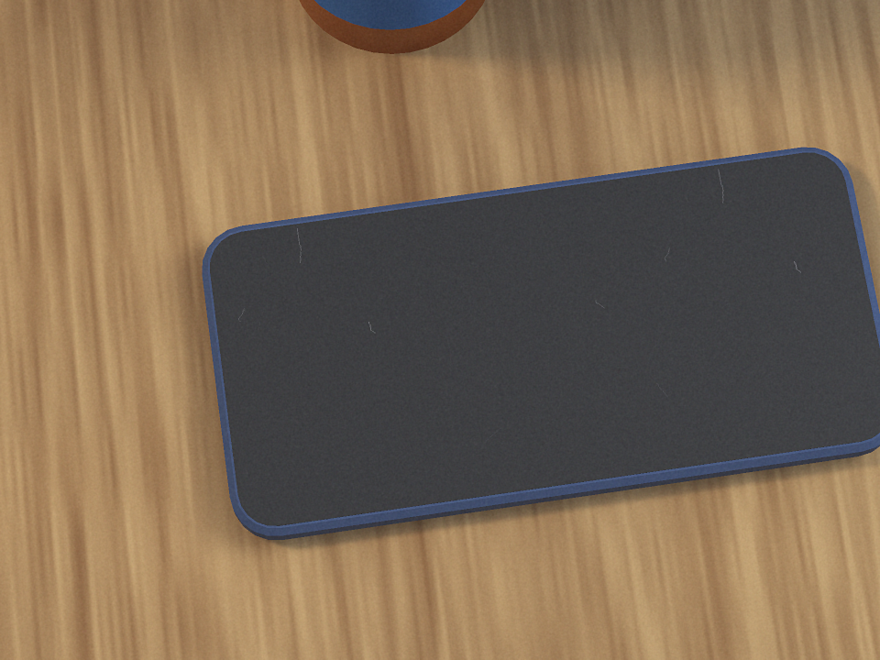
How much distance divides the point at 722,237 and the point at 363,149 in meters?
0.088

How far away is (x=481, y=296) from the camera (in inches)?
21.58

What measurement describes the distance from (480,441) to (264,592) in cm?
6.0

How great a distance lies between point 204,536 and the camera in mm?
541

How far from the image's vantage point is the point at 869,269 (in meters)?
0.551

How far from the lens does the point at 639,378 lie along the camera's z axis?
0.543 m

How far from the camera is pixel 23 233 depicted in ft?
1.842

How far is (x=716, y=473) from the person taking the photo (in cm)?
53.9

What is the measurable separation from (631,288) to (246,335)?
0.295ft

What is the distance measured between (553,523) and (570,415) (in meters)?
0.025

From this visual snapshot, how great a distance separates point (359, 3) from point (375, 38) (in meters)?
0.020

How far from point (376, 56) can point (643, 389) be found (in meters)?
0.106

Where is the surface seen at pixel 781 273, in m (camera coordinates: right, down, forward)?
(0.079, -0.013, 0.549)

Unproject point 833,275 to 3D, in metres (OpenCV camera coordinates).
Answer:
(0.091, -0.013, 0.549)

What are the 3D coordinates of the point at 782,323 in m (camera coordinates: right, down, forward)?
(0.079, -0.002, 0.546)

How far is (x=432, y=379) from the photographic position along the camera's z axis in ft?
1.781

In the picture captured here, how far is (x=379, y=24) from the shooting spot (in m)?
0.556

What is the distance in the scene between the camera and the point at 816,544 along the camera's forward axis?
54.0cm
